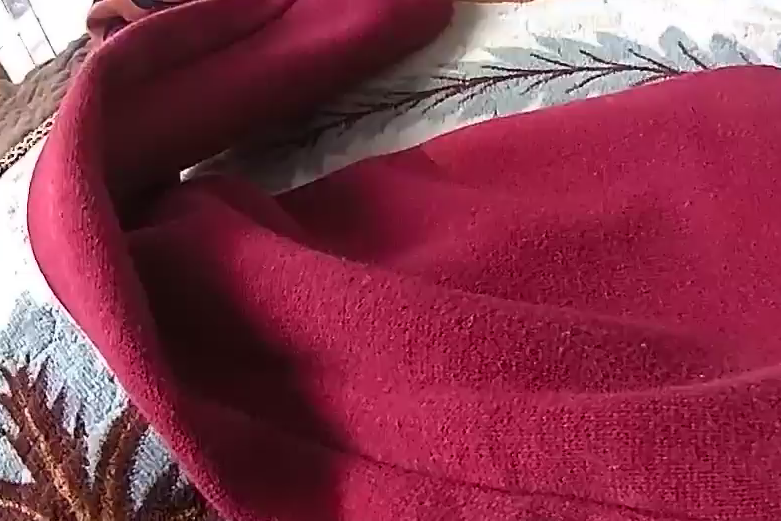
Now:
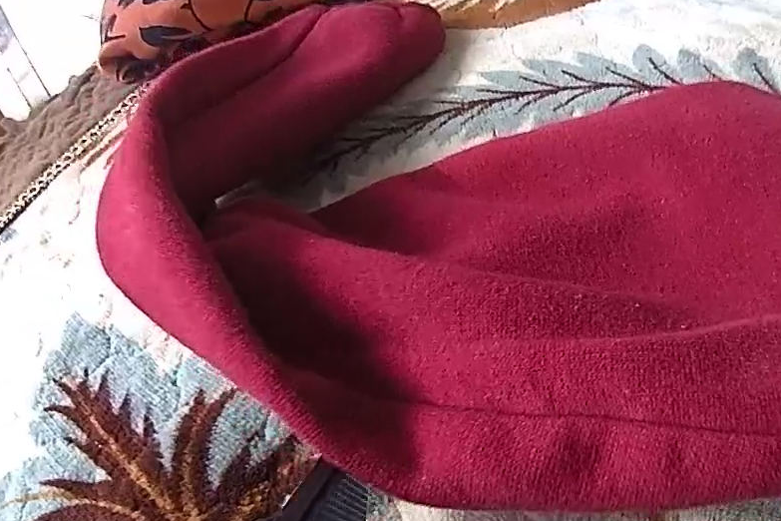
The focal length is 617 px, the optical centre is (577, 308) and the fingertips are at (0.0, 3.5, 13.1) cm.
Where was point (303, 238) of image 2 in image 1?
[244, 231]
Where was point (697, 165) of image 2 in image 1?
[732, 161]
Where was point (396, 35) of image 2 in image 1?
[396, 2]
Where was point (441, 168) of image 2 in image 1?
[427, 150]
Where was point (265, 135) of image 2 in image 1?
[231, 105]
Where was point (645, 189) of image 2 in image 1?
[667, 187]
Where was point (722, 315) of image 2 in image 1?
[754, 357]
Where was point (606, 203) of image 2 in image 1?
[618, 201]
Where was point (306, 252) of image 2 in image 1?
[241, 250]
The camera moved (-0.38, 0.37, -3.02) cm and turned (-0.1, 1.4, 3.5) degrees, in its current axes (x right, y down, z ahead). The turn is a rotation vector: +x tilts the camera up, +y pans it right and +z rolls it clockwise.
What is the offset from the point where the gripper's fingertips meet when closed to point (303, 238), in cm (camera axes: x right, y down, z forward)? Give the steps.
Same point in image 1: (244, 231)
Lens distortion: too large to triangulate
Depth ≈ 14.2 cm
Right of the camera ≈ -6.8 cm
Down from the camera ≈ -1.8 cm
Offset = (right, down, depth) − fingertips = (-6.8, -1.8, 14.2) − (0.0, 3.5, 13.1) = (-6.8, -5.3, 1.1) cm
Between the fingers? no
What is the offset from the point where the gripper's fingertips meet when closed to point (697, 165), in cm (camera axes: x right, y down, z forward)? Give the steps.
Same point in image 1: (732, 161)
Lens distortion: too large to triangulate
Depth ≈ 16.3 cm
Right of the camera ≈ 3.3 cm
Down from the camera ≈ -3.9 cm
Offset = (right, down, depth) − fingertips = (3.3, -3.9, 16.3) − (0.0, 3.5, 13.1) = (3.3, -7.4, 3.2) cm
Between the fingers? no
